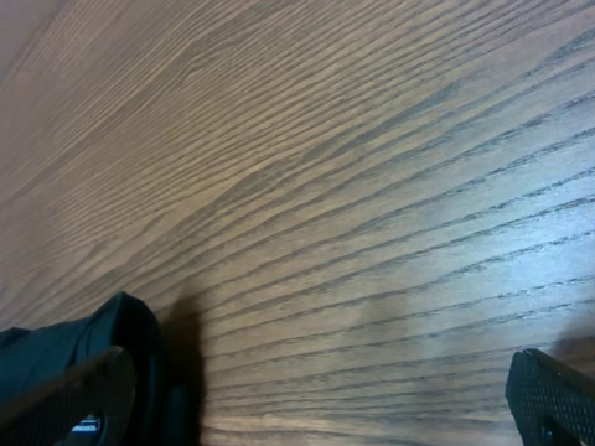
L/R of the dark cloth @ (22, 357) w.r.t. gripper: left
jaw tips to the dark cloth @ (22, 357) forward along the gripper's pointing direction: 104 mm
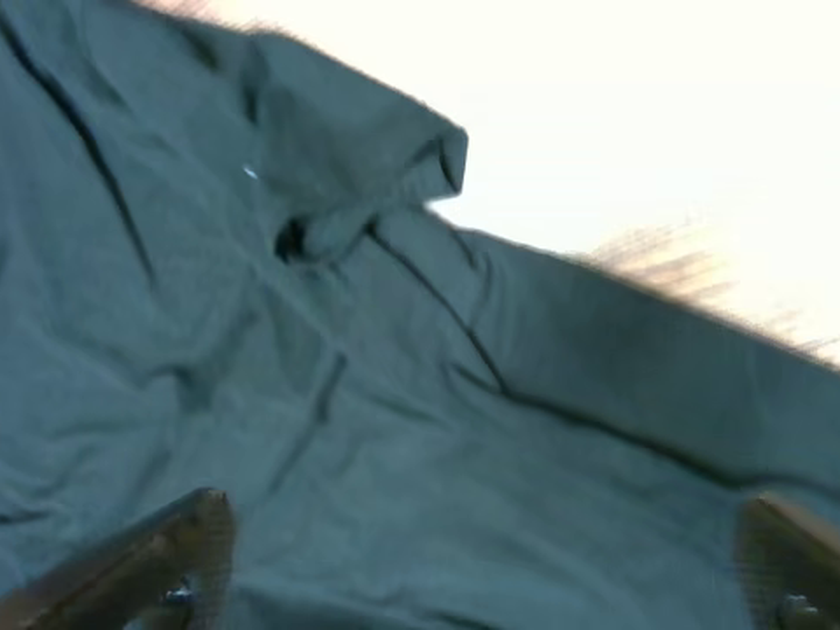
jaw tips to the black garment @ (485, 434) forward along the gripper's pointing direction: 184 mm
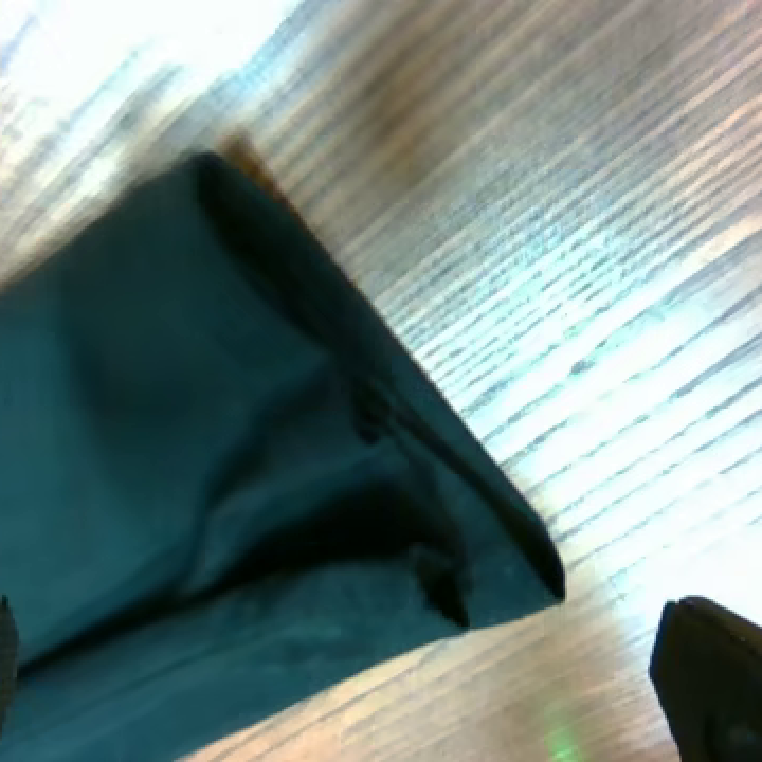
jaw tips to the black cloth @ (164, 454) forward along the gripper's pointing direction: 78 mm
